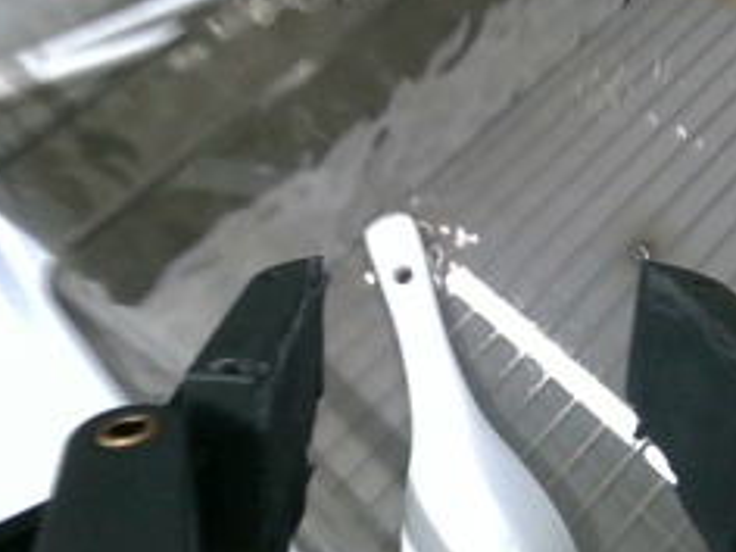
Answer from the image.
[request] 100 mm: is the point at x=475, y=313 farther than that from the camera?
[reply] yes
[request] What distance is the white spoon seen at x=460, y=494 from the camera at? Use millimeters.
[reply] It's 175 mm away.
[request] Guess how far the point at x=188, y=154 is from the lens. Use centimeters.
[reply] That's 27.7 cm.
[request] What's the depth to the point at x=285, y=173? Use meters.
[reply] It's about 0.261 m away.
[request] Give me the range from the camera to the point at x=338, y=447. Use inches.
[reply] 8.0 in.
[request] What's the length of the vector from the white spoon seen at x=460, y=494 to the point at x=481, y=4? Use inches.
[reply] About 8.0 in, straight-line.
